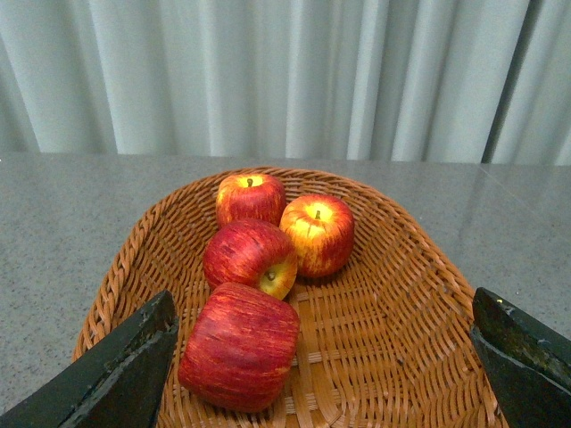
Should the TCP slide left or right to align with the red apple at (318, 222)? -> From what I can see, right.
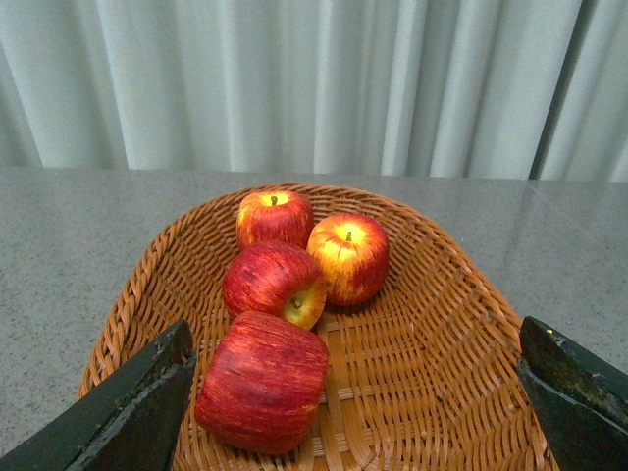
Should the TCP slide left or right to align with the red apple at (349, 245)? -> From what I can see, right.
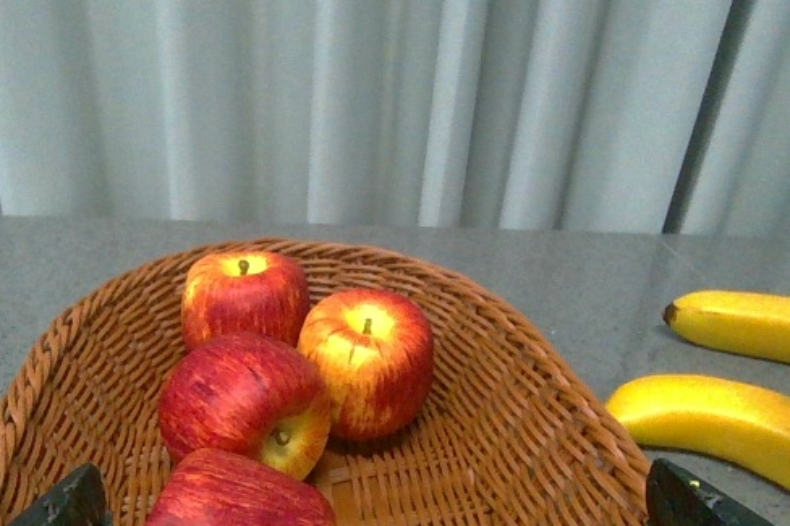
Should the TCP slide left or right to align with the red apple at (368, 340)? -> From what I can see, right.
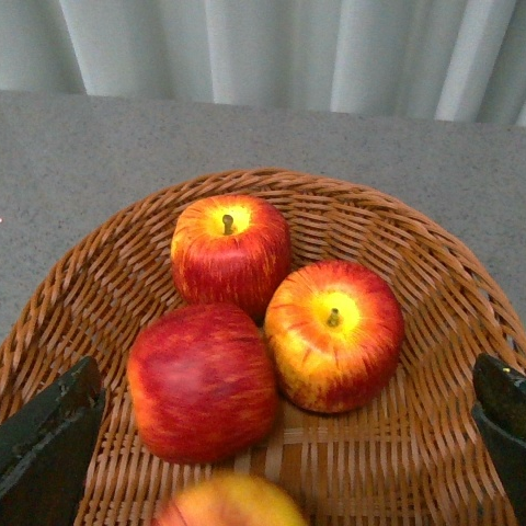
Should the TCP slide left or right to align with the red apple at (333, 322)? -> From what I can see, right.
